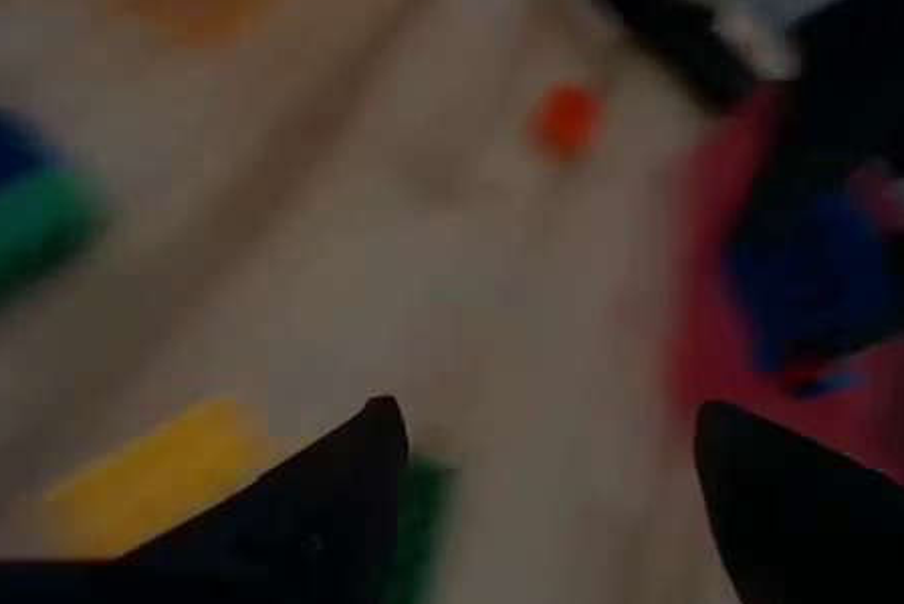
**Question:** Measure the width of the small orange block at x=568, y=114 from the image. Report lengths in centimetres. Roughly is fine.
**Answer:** 4 cm

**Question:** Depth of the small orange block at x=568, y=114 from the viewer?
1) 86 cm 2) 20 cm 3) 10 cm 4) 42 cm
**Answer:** 4) 42 cm

